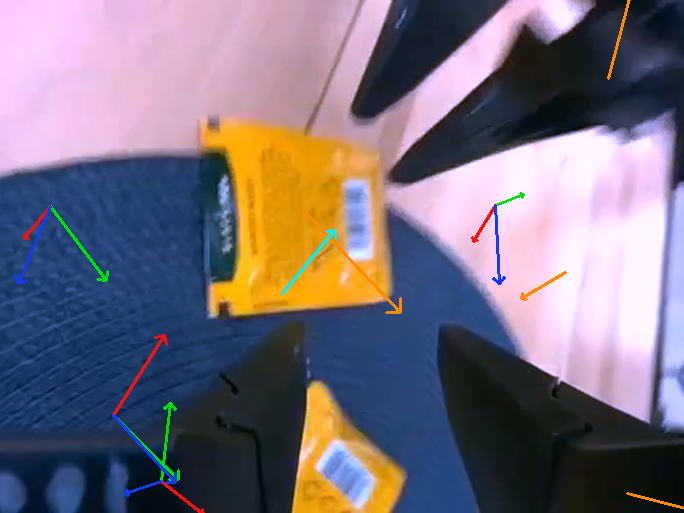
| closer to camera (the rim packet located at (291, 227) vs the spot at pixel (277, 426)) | spot at pixel (277, 426) |
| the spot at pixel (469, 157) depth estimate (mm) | 162 |
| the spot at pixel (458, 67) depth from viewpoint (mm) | 246 |
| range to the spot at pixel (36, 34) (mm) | 124 |
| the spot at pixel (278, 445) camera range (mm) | 74 |
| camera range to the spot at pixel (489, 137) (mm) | 153 |
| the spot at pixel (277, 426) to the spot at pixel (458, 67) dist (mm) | 227 |
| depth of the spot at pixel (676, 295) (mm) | 427 |
